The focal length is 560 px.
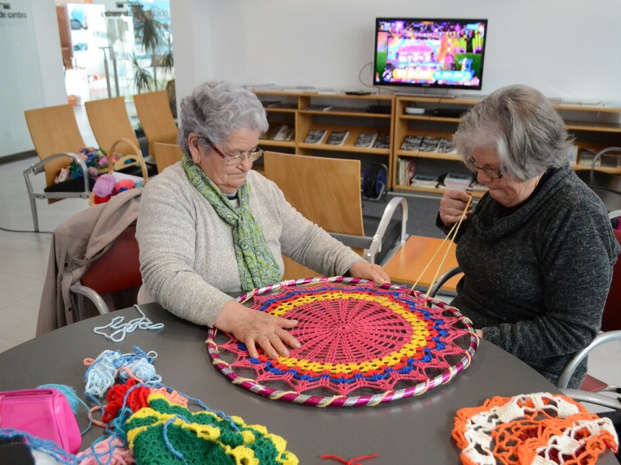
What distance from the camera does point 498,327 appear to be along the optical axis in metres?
1.41

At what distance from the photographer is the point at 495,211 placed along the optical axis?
1.62 meters

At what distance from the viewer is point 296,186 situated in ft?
9.24

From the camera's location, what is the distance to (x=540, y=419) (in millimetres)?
969

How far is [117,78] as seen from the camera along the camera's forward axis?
22.7ft

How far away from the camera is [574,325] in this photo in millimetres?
1355

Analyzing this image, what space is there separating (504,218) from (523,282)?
177mm

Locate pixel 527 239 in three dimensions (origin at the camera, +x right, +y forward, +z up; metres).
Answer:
(0.56, 1.45, -0.02)

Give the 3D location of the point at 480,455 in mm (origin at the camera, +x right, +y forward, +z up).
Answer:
(266, 878, -350)

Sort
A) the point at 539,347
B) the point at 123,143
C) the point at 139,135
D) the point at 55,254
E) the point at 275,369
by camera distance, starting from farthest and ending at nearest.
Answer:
the point at 139,135 > the point at 123,143 > the point at 55,254 > the point at 539,347 > the point at 275,369

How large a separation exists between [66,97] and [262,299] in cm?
654

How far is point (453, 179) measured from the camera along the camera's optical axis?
528 cm

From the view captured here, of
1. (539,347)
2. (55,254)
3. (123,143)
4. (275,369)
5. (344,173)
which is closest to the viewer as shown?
(275,369)

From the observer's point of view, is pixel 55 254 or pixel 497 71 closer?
pixel 55 254

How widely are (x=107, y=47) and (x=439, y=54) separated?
4059mm

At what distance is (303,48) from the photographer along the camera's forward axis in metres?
5.68

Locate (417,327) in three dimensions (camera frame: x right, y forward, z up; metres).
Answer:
(0.24, 1.26, -0.21)

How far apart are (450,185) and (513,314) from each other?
3.85 metres

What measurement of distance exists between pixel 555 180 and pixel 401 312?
528 millimetres

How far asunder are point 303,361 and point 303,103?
4.71 meters

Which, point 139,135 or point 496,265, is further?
point 139,135

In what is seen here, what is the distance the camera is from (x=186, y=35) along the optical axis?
577 centimetres
